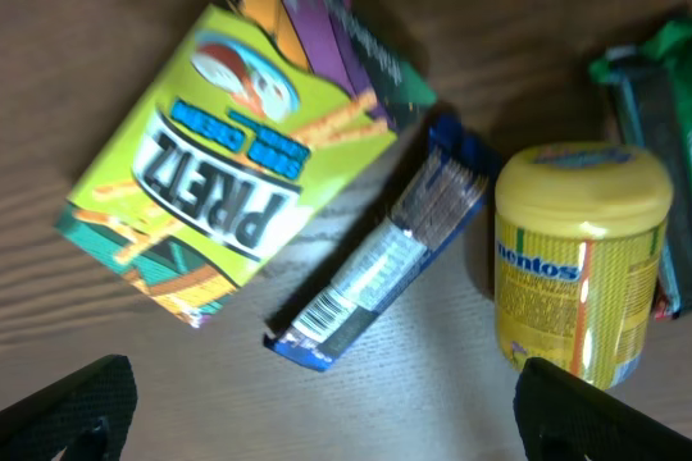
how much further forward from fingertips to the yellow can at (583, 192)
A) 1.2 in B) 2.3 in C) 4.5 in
B
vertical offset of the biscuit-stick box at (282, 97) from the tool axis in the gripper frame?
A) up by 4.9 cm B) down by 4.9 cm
A
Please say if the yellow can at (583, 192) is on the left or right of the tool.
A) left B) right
B
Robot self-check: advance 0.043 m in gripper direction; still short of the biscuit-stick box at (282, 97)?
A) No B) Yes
B
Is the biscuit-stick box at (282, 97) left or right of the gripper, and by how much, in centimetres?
left by 1.3 cm
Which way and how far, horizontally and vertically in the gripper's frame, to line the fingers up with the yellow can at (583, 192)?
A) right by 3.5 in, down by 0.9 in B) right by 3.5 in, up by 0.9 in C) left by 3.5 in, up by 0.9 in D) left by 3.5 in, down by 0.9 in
B
